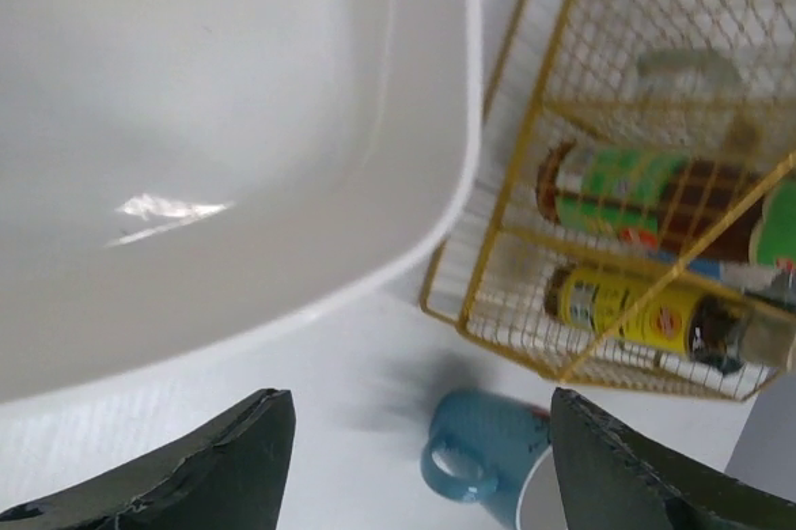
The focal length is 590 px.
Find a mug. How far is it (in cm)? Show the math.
Location: (488, 442)
Edges: (489, 510), (520, 401)
Size in pixels = √((520 - 489)² + (510 - 401)²) = 113 px
Actual size ≈ 7.3 cm
Depth = focal length · actual size / size in pixels = 590 · 7.3 / 113 = 38.1 cm
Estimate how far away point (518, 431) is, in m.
0.364
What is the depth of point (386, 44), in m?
0.288
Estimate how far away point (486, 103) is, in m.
0.365
